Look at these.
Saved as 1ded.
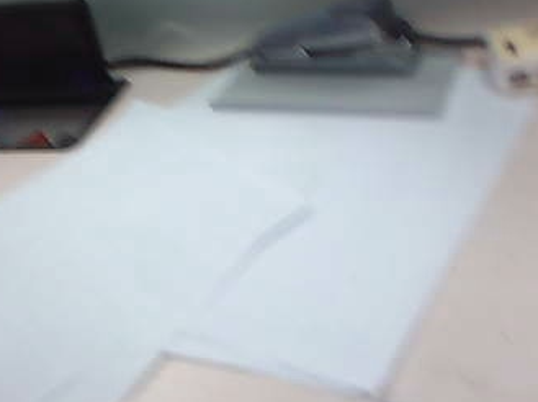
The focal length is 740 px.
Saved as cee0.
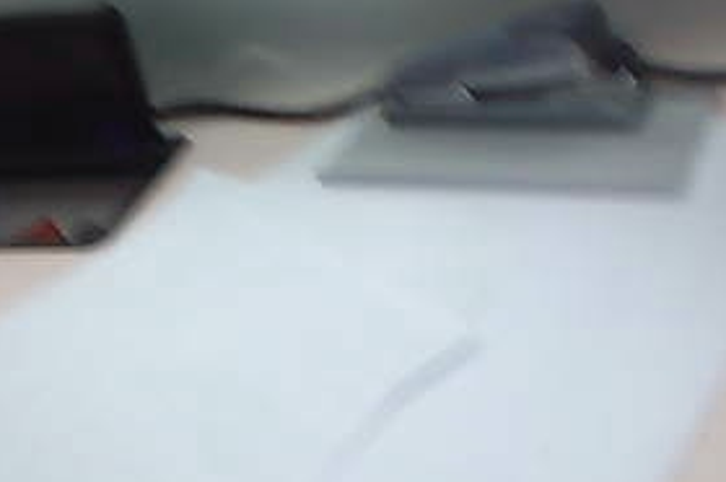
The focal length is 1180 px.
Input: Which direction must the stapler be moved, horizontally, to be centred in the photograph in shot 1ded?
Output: Left
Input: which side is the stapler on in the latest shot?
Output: Right
